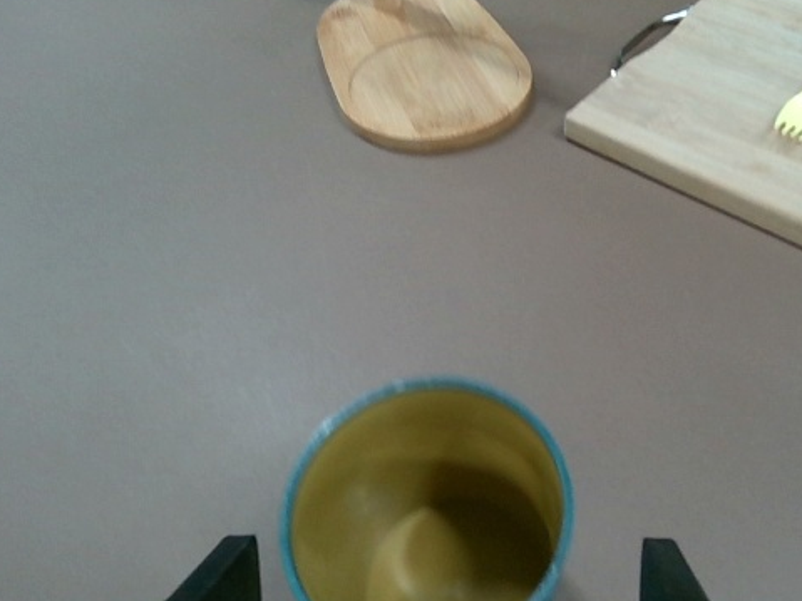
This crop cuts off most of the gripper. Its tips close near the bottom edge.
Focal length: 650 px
the cup at 426,509 sideways distance from gripper ... Left: 0.016 meters.
gripper advance needed to reach the cup at 426,509 ... 0.097 meters.
